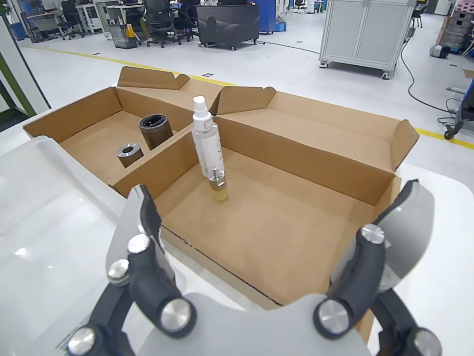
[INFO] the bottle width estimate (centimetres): 3.7
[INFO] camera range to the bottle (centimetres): 31.7
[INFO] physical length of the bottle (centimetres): 11.6
